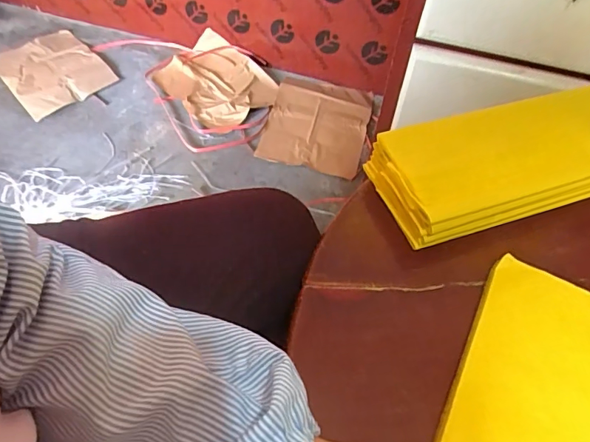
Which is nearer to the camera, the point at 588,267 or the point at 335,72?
the point at 588,267

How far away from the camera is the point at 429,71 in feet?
2.33

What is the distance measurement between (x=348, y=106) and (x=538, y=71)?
723mm

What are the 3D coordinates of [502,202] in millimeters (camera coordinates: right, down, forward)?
(201, -18, 455)

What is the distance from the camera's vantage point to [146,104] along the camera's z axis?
1333 millimetres

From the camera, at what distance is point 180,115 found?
1297 millimetres

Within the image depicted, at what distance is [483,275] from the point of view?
447mm

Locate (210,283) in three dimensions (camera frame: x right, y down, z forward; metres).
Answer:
(-0.075, 0.056, 0.402)

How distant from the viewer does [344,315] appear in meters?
0.42

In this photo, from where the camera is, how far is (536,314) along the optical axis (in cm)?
42.0

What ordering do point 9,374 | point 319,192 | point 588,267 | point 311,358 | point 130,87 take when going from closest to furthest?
1. point 9,374
2. point 311,358
3. point 588,267
4. point 319,192
5. point 130,87

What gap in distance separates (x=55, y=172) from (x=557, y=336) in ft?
3.79

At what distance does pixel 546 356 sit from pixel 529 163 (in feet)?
0.64

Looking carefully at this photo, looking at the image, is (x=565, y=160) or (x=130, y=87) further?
(x=130, y=87)

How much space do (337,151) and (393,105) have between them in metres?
0.48

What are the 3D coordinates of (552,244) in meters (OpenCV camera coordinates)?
(0.260, 0.024, 0.474)

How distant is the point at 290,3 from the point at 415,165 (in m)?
1.02

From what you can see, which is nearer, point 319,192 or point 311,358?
point 311,358

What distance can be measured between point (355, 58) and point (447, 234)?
1007 millimetres

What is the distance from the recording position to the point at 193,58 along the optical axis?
1.44 m

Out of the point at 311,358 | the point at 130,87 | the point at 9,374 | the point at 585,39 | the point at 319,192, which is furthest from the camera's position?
the point at 130,87

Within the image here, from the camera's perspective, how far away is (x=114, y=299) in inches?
11.36

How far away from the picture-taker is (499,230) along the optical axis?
486 mm
